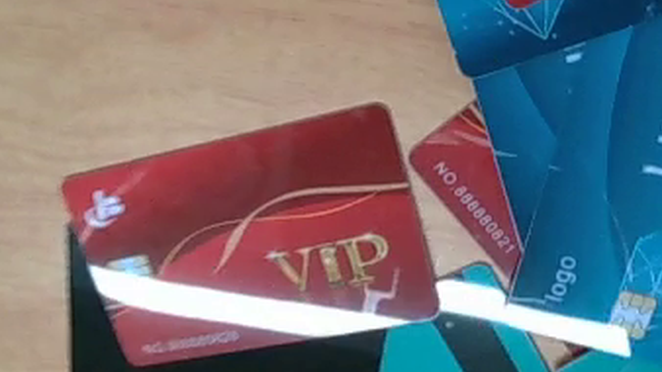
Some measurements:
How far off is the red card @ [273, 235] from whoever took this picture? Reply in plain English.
From the lens, the red card @ [273, 235] is about 7.3 inches away.

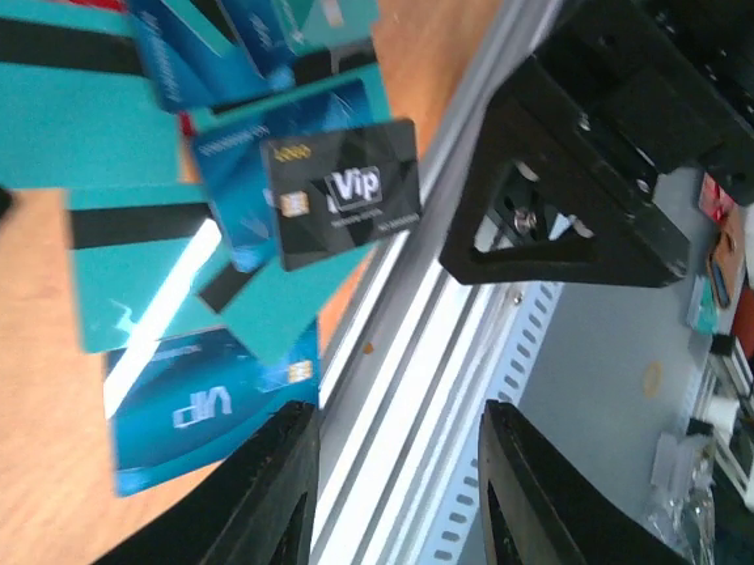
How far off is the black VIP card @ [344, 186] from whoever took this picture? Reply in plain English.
From the lens, the black VIP card @ [344, 186] is about 8.9 inches away.

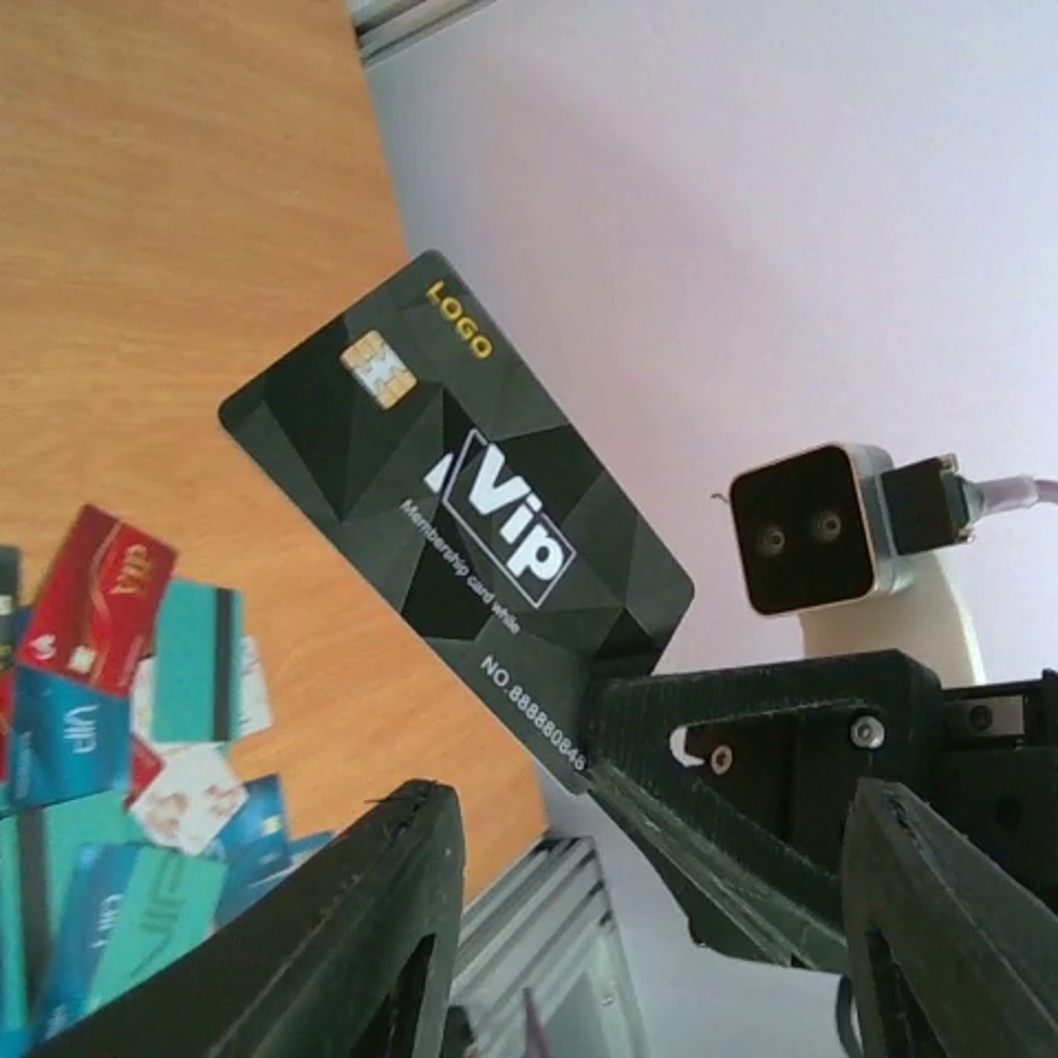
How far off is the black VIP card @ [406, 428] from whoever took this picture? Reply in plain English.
From the lens, the black VIP card @ [406, 428] is about 5.4 inches away.

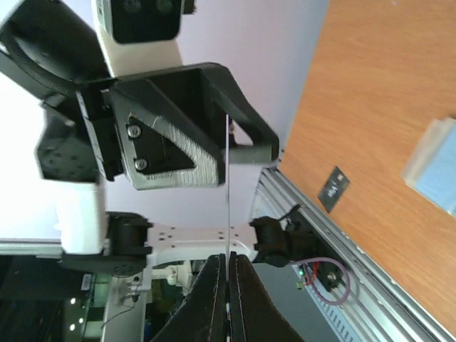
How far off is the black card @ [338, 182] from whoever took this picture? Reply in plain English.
From the lens, the black card @ [338, 182] is about 21.5 inches away.

